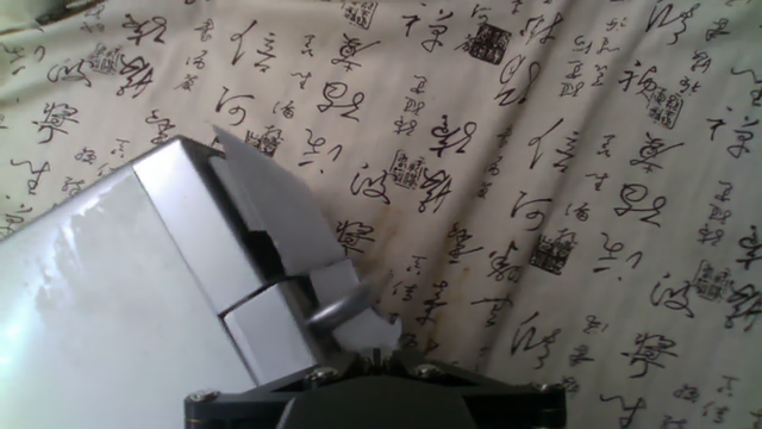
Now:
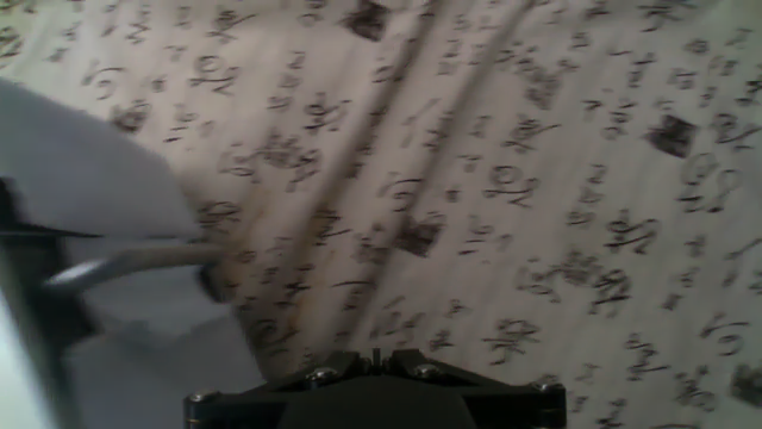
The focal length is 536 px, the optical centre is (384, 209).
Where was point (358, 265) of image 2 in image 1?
[497, 283]
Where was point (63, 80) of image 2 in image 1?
[196, 107]
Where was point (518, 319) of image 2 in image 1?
[655, 334]
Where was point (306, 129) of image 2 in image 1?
[433, 150]
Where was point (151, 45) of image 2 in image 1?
[278, 73]
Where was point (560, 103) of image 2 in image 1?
[685, 120]
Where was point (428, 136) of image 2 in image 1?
[555, 156]
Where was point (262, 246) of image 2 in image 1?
[398, 264]
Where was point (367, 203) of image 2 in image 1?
[498, 222]
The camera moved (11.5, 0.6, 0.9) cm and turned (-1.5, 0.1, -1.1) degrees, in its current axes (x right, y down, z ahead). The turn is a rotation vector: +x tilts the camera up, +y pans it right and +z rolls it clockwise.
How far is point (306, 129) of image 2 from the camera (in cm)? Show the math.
Match in image 1: (433, 150)
Lens distortion: small
Corrected for the turn = (433, 150) rotated by (1.5, -0.1, 1.1) degrees = (433, 137)
Shift in x = 433 - 306 = 127 px
Pixels from centre = 433 - 384 = 49 px
Depth = (focal length * move right - pixels from centre * move ahead) / shift = (536 * 11.5 - 49 * 0.9) / 127 = (6164 - 44.1) / 127 = 6119.9 / 127 = 48.2 cm
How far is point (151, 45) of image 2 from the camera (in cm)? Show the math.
Match in image 1: (278, 73)
Lens distortion: small
Corrected for the turn = (278, 73) rotated by (1.5, -0.1, 1.1) degrees = (279, 56)
Shift in x = 279 - 151 = 128 px
Pixels from centre = 279 - 384 = -105 px
Depth = (focal length * move right - pixels from centre * move ahead) / shift = (536 * 11.5 - (-105) * 0.9) / 128 = (6164 - (-94.5)) / 128 = 6258.5 / 128 = 48.9 cm
